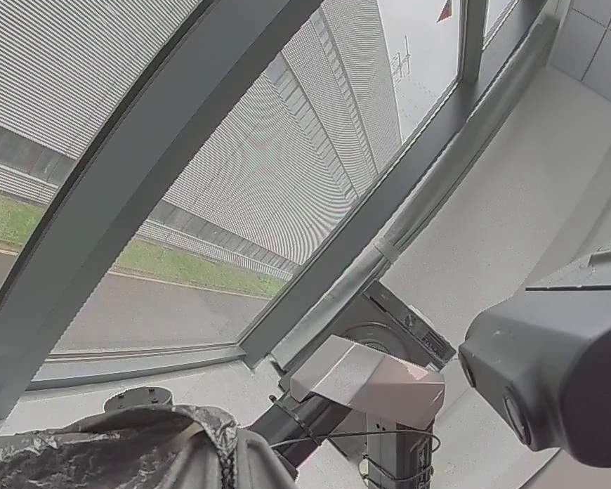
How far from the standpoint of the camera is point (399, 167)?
200.6 centimetres

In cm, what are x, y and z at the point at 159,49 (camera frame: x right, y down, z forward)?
(-24.2, -34.7, 55.4)

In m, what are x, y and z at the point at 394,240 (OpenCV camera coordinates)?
(0.571, -0.023, 2.361)

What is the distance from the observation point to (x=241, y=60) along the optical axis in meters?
0.530

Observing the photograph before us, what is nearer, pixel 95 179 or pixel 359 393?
pixel 359 393

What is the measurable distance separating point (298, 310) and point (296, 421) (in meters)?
1.734

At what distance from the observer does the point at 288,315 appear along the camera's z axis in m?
2.068

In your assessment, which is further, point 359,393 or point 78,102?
point 78,102

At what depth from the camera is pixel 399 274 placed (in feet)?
7.815

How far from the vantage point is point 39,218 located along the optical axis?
0.571 meters

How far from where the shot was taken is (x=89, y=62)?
47.3cm

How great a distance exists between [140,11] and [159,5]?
3.5 cm

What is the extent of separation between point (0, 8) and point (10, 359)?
618 mm

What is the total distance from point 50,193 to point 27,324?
0.842 ft

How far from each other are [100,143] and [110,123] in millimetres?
43

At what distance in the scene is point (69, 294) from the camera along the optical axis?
0.548 meters

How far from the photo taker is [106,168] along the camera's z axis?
21.63 inches

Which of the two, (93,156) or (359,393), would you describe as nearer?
(359,393)

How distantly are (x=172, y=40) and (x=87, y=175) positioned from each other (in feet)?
0.943

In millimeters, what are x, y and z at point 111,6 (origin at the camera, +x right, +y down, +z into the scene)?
(-280, -372, 440)

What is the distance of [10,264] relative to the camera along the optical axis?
22.45 inches
